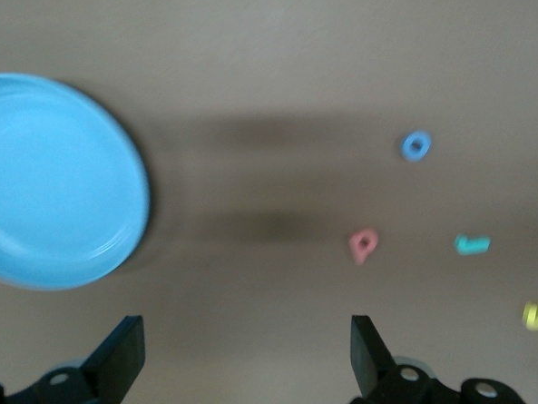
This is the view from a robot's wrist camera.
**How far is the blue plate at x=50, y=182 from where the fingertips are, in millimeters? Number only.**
264

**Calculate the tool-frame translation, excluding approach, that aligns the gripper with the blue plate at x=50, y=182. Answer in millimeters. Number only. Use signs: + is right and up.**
[-196, 54]

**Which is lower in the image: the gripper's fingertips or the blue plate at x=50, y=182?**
the gripper's fingertips

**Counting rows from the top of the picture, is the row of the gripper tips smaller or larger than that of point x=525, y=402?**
smaller

